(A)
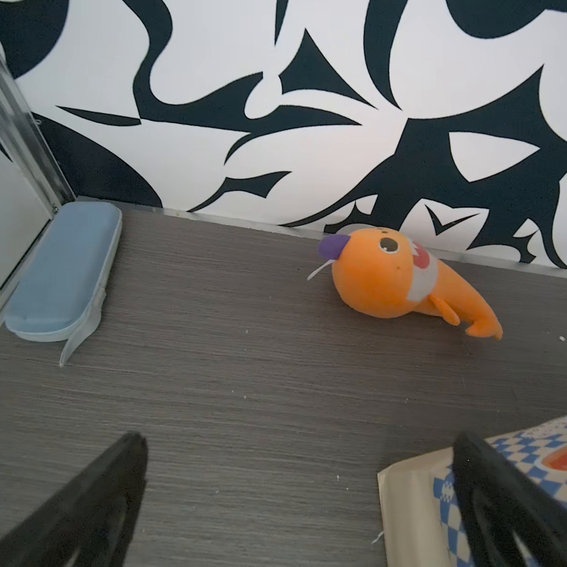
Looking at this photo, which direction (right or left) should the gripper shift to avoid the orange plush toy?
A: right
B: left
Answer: B: left
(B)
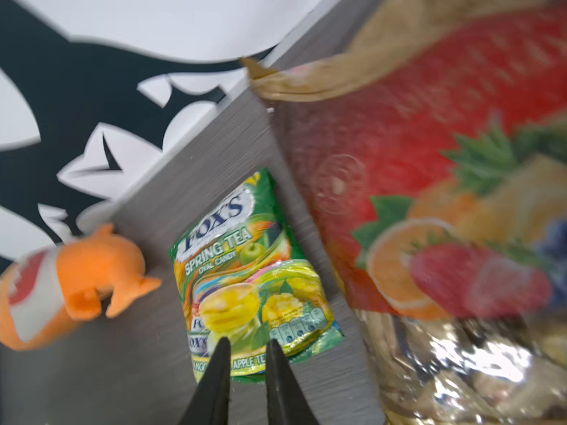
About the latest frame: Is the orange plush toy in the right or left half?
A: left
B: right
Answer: A: left
